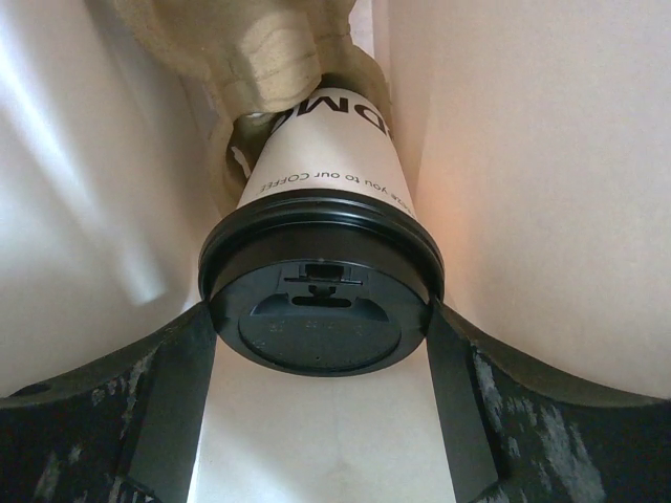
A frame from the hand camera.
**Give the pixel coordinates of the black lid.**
x=320, y=304

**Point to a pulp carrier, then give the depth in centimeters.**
x=262, y=51, 17.6 cm

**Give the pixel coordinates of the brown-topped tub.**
Not visible.

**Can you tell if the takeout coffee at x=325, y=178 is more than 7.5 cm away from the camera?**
Yes.

